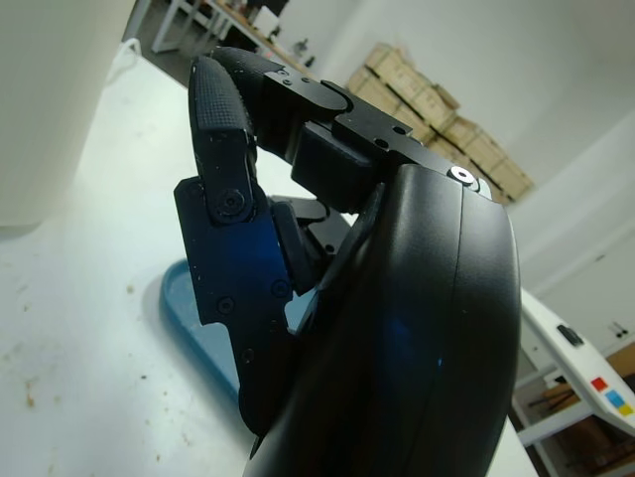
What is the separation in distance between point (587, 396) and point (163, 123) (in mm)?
1467

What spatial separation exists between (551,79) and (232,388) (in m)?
4.118

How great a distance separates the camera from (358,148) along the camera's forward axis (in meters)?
0.093

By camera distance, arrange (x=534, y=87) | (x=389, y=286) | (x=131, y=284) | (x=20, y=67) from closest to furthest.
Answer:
(x=389, y=286)
(x=20, y=67)
(x=131, y=284)
(x=534, y=87)

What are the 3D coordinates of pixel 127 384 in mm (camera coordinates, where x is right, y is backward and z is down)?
(-100, -164, 82)

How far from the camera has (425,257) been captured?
0.199ft

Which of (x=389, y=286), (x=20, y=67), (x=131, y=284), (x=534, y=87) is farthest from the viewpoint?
(x=534, y=87)

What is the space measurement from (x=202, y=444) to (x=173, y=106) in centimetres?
44.9

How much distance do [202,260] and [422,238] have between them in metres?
0.053

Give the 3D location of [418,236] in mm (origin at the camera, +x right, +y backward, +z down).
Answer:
(23, -64, 0)

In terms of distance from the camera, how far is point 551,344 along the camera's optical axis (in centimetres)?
113.9

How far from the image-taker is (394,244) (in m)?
0.061

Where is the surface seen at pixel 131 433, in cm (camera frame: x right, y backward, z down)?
(-9.0, -15.0, 10.1)

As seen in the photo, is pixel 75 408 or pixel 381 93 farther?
pixel 381 93

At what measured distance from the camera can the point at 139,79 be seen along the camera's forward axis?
44.8 centimetres

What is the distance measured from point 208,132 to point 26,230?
0.191 m

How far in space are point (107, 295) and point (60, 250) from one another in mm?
43

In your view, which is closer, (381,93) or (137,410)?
(137,410)

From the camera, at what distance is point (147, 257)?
230 millimetres

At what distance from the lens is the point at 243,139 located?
7.7 cm

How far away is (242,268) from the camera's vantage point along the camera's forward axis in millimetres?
76

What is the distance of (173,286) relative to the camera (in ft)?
0.718

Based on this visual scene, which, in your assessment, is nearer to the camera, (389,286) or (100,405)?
(389,286)
